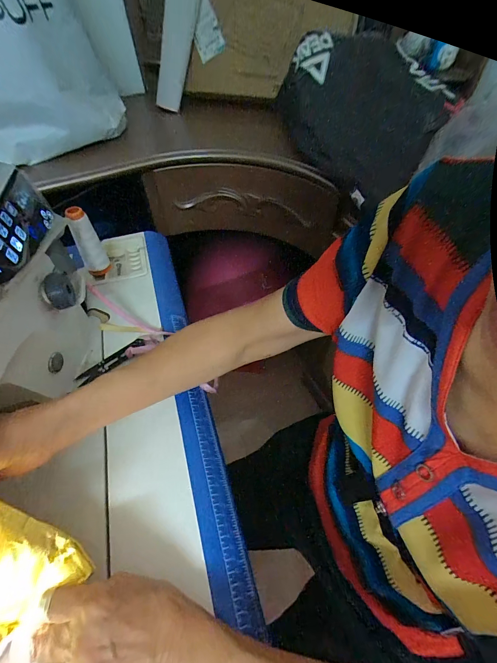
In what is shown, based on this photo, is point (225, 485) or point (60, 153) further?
point (60, 153)

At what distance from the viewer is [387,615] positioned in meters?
0.32

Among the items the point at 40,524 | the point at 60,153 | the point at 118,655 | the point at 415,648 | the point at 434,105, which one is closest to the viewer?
the point at 118,655

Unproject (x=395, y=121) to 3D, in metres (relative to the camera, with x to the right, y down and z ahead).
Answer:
(0.304, -0.434, 0.620)

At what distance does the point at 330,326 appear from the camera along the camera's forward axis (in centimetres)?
30.5

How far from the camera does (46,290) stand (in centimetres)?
34.6

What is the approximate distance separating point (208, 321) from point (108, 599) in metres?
0.26

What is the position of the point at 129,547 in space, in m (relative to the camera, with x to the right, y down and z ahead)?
(-0.117, 0.213, 0.296)

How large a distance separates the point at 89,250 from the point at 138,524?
414 millimetres

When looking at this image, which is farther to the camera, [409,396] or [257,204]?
[257,204]

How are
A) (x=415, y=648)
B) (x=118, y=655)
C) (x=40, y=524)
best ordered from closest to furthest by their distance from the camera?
(x=118, y=655) → (x=40, y=524) → (x=415, y=648)

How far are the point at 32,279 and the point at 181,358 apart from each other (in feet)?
0.61

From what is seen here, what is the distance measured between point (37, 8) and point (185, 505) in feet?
2.63

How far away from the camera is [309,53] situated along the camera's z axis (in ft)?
1.74

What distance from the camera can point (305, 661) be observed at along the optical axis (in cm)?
23.4

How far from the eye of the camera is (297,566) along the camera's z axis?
49.0 centimetres

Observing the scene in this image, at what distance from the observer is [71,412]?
278 mm

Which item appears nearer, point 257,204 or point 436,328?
point 436,328

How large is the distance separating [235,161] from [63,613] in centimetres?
77.1

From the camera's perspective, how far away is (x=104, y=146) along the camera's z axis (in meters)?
0.70

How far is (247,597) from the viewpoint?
28.4 centimetres

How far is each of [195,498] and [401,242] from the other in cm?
31.6

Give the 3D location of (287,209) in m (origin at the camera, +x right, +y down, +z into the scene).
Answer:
(0.092, -0.289, 0.710)
